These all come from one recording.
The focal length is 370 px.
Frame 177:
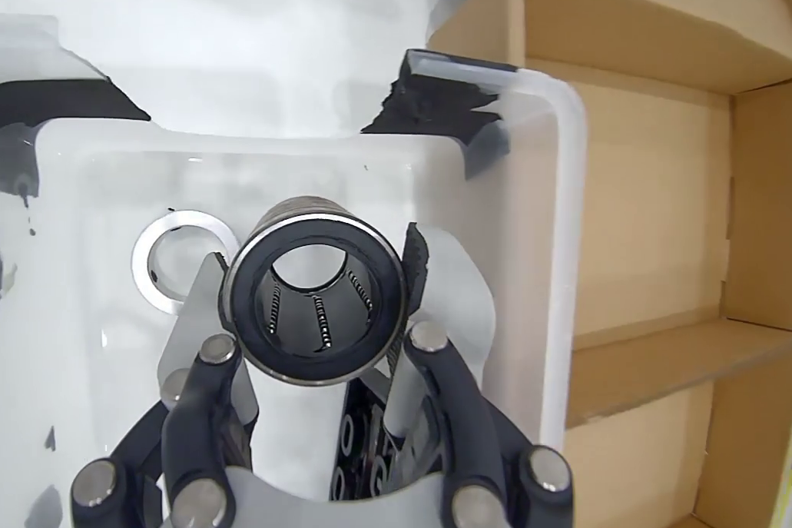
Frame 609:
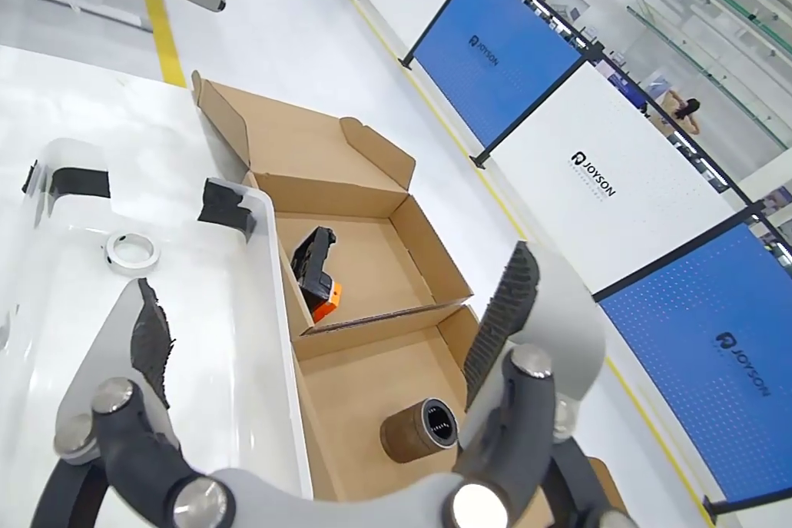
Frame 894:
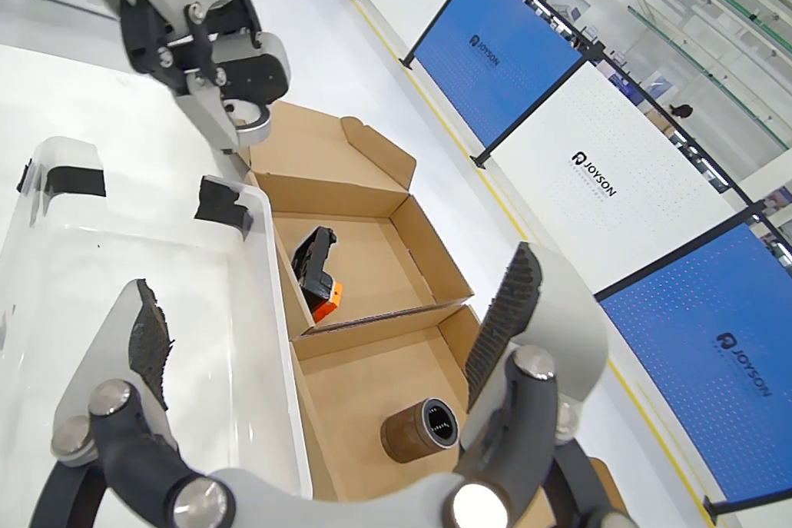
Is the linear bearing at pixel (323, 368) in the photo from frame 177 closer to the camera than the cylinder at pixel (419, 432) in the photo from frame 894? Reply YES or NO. YES
